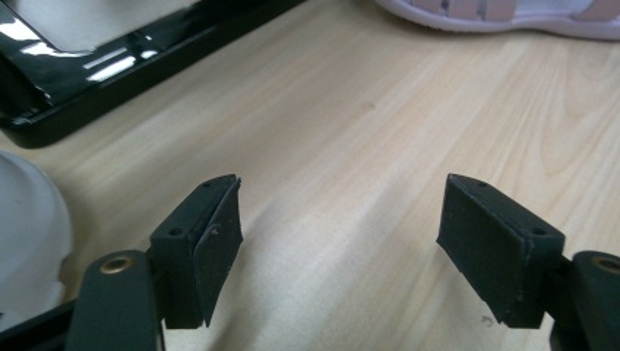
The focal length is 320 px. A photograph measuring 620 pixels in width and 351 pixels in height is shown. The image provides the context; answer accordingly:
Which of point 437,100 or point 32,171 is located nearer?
point 32,171

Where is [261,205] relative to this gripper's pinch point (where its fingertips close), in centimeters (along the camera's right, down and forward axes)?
(-2.8, 0.4, 0.8)

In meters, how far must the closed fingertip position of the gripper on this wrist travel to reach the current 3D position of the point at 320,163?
0.024

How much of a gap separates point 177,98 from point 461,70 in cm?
14.8

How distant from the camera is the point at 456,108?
155mm

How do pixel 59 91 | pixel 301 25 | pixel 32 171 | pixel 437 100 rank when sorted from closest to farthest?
pixel 32 171, pixel 59 91, pixel 437 100, pixel 301 25

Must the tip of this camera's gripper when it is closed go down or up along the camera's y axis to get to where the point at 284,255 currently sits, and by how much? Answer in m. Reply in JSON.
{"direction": "down", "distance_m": 0.020}

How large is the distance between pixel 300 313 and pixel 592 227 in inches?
4.58

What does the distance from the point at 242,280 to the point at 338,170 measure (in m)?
0.057

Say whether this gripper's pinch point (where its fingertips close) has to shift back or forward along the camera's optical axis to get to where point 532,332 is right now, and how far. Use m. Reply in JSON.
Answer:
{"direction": "back", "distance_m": 0.024}

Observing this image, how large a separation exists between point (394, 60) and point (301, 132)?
0.240 ft

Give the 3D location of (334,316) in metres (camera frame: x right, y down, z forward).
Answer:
(0.007, 0.045, 0.100)

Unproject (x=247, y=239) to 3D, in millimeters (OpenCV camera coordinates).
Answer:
(-22, 23, 114)

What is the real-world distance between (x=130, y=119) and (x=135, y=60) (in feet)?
0.093

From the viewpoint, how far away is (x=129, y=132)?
5.46 inches

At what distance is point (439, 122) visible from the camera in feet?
0.490

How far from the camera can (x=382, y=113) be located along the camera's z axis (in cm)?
15.1

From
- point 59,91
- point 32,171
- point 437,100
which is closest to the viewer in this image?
point 32,171

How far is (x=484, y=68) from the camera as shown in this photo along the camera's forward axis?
174 millimetres

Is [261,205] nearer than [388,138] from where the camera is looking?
Yes

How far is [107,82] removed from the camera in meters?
0.138

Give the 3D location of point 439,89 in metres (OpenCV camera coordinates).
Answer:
(0.066, -0.044, 0.162)

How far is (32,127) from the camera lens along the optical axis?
12.5 centimetres

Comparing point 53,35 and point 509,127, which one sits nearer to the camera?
point 509,127

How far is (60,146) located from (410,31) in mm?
191

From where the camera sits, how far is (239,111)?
0.148m

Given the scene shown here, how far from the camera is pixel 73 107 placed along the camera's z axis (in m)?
0.132
